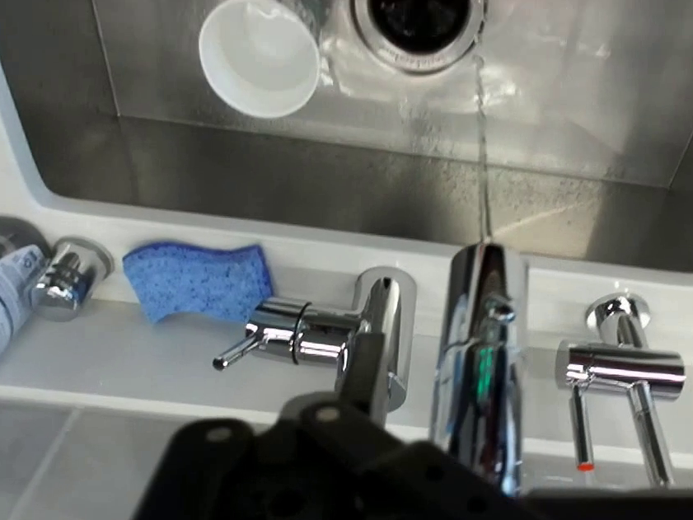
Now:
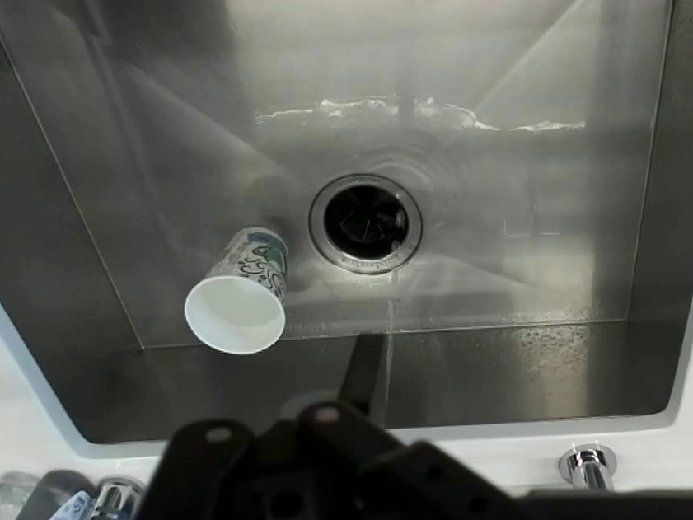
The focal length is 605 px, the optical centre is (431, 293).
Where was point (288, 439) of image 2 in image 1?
on the gripper
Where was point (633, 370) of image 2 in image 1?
[673, 233]
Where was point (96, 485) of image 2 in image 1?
[52, 245]
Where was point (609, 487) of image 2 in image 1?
[639, 338]
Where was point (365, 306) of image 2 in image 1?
[391, 113]
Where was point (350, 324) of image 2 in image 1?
[370, 132]
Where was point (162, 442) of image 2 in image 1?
[140, 209]
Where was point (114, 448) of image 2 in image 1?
[78, 204]
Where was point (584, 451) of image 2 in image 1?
[618, 300]
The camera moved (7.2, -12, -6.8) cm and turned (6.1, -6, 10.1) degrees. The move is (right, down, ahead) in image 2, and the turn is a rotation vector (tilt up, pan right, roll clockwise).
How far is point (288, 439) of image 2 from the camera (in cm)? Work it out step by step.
Match in image 1: it moves with the camera, so can't triangulate
Estimated depth ≈ 11.4 cm
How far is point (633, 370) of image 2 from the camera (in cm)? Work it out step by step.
Match in image 1: (673, 233)
Lens distortion: small
Corrected for the turn = (673, 233) rotated by (-6.1, 6, -10.1) degrees = (738, 247)
Parallax in y = 247 - 370 = -123 px
Pixels from centre = 247 - 293 = -46 px
Depth = (focal length × move down - pixels from centre × move ahead) / parallax = (605 × (-12) - (-46) × (-6.8)) / (-123) = (-7260 - 312.8) / (-123) = -7572.8 / (-123) = 61.6 cm
